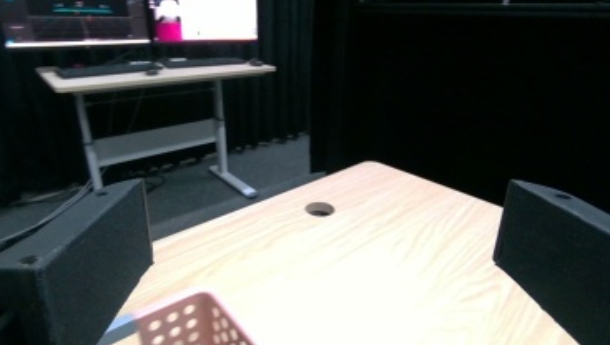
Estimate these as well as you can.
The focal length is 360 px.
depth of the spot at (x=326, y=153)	1.98 m.
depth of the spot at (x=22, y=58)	1.75 m.
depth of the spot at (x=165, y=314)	0.30 m.
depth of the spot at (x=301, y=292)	0.44 m.
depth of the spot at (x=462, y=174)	1.56 m.
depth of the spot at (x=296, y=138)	3.13 m.
